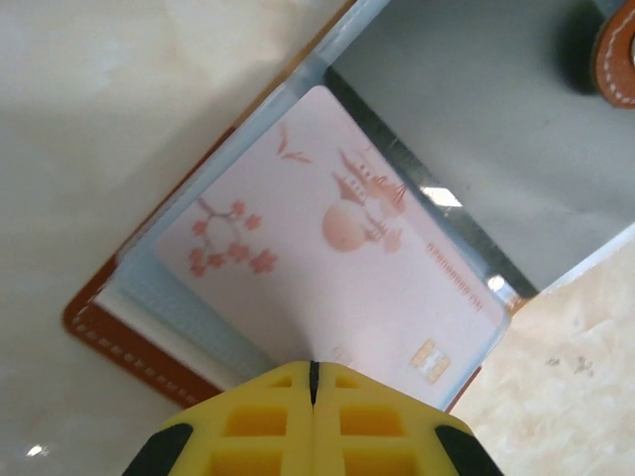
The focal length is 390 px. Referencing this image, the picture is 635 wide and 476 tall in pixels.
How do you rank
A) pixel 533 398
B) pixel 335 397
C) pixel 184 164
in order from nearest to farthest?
pixel 335 397 < pixel 184 164 < pixel 533 398

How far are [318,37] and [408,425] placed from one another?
0.093 meters

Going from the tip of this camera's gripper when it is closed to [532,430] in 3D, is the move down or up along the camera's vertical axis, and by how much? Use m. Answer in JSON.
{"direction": "down", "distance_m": 0.033}

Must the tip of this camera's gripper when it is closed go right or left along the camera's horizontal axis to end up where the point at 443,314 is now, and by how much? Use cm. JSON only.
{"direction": "right", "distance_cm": 3.6}

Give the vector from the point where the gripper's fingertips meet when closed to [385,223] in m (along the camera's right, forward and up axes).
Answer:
(0.018, 0.004, 0.039)

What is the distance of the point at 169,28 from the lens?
9.0 centimetres

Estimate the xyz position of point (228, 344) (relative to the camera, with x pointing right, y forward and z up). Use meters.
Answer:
(-0.019, 0.088, -0.023)

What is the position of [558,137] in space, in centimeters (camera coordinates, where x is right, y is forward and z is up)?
(7.1, 11.1, 3.0)

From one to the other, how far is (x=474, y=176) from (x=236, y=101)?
66mm

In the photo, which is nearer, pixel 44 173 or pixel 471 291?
pixel 44 173

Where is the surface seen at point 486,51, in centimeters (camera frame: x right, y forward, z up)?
(4.5, 9.8, 4.8)

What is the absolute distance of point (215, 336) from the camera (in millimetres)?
87

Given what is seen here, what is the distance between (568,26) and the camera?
102mm

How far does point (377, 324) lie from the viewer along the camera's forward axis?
0.100 metres

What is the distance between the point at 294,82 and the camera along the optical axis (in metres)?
0.095

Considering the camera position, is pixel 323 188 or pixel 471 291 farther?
pixel 471 291

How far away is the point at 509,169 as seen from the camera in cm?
11.0

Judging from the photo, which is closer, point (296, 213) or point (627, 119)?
point (296, 213)

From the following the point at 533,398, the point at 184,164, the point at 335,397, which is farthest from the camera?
the point at 533,398

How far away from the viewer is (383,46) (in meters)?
0.091

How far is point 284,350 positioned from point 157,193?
1.89 inches

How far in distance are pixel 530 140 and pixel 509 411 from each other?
0.298ft

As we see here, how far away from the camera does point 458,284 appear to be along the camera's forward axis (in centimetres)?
10.9

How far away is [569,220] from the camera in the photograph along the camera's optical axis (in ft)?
0.379

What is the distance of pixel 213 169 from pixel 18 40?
48 mm

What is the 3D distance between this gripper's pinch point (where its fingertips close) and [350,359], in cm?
1.2

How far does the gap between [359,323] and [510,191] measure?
2.30 inches
